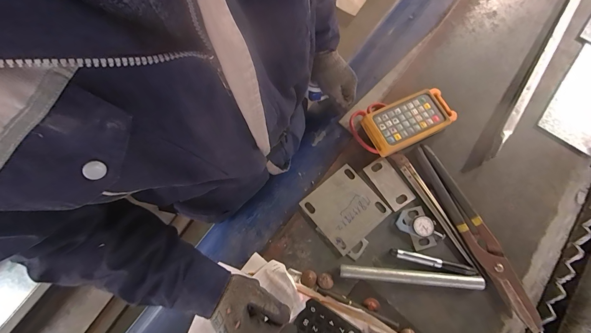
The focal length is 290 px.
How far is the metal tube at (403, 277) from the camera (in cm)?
49.2
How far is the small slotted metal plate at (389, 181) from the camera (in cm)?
54.7
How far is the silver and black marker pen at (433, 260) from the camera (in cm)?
50.0
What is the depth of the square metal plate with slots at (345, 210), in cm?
53.4
